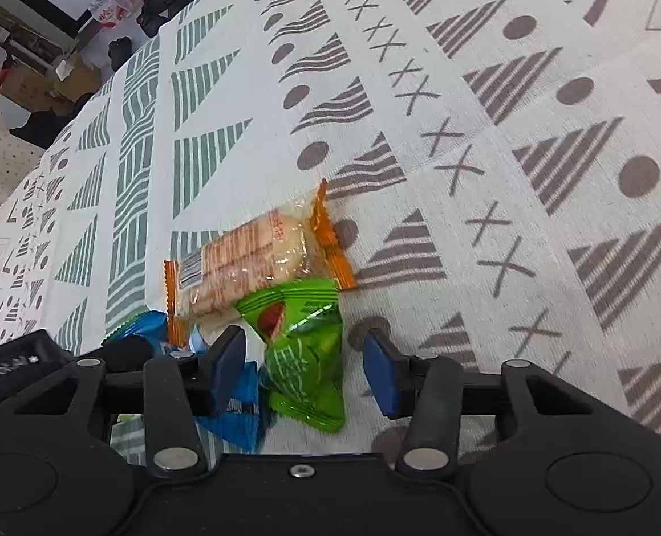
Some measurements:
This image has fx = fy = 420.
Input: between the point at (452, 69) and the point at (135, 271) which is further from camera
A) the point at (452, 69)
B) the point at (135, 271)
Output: B)
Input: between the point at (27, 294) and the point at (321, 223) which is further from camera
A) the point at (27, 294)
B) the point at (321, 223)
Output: A)
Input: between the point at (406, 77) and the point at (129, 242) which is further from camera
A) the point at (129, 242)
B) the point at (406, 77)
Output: A)
